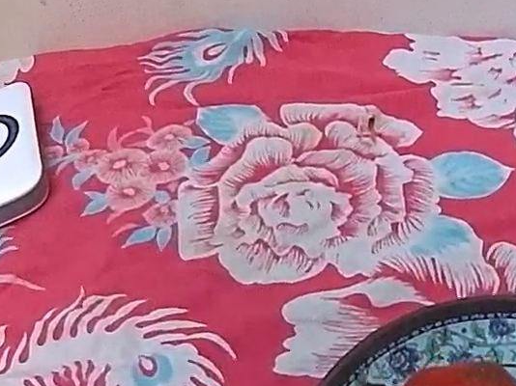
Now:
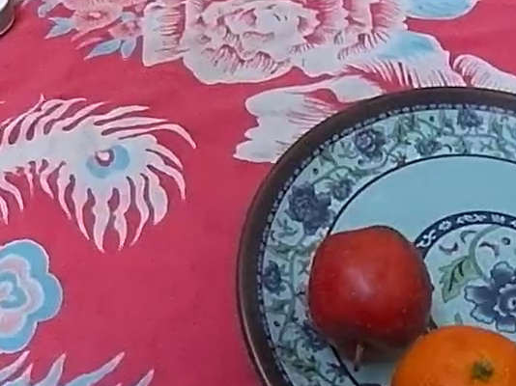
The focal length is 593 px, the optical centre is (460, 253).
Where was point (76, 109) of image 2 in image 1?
[117, 306]
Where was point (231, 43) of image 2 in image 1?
[265, 238]
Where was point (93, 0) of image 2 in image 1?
[126, 173]
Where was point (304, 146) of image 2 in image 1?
[341, 371]
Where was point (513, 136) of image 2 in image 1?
out of view
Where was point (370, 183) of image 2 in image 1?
out of view
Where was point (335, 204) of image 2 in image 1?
out of view
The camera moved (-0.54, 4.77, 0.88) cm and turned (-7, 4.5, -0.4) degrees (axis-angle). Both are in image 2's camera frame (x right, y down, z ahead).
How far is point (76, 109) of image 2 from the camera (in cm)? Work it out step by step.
Match in image 1: (117, 306)
Lens distortion: too large to triangulate
Depth ≈ 17.6 cm
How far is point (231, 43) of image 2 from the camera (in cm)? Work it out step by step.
Match in image 1: (265, 238)
Lens distortion: too large to triangulate
Depth ≈ 20.9 cm
